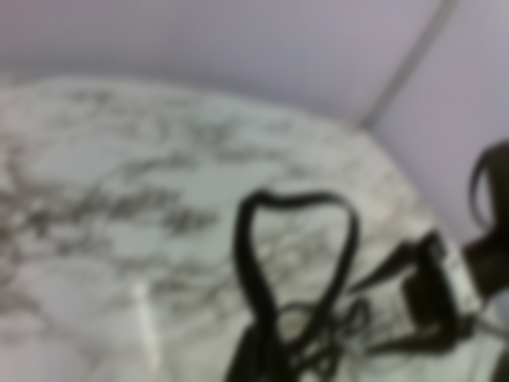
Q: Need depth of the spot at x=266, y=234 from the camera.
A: 0.307 meters
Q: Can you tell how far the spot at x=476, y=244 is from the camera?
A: 0.182 meters
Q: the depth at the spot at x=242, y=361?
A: 0.066 meters
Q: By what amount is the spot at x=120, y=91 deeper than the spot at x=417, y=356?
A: 0.131 meters
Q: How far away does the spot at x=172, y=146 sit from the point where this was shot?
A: 0.346 meters
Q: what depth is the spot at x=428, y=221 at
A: 0.532 meters
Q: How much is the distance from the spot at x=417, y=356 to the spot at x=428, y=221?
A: 0.365 meters
